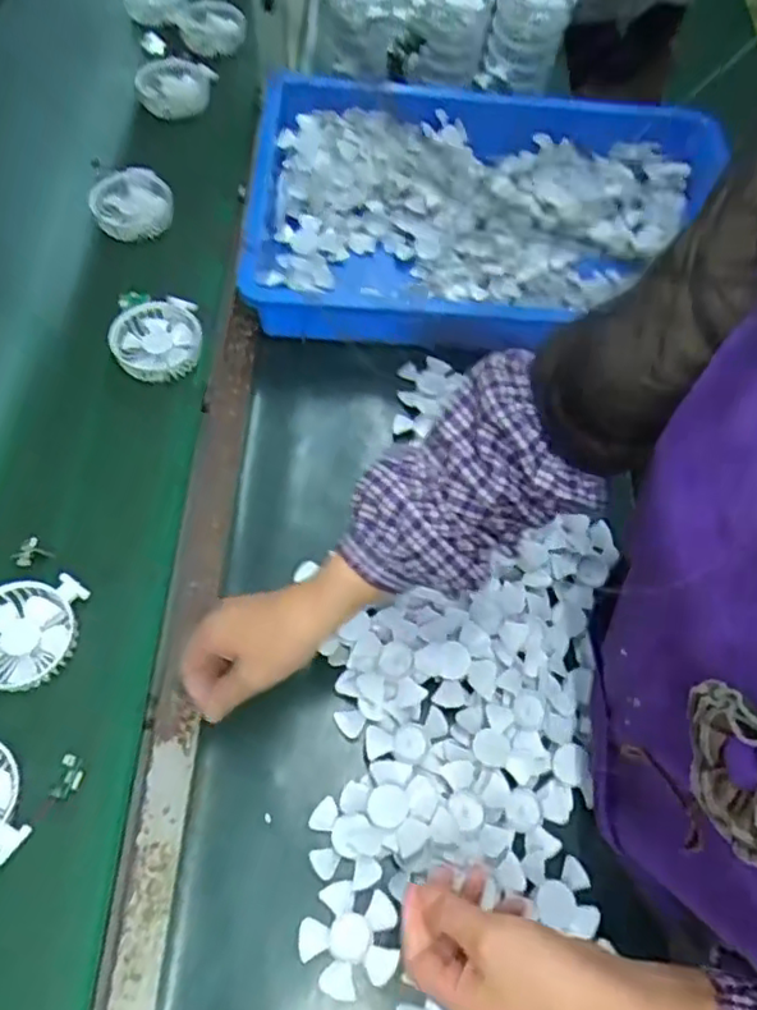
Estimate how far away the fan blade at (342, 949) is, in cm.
52.3
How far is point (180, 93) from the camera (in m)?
0.96
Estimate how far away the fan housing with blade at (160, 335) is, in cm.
76.7
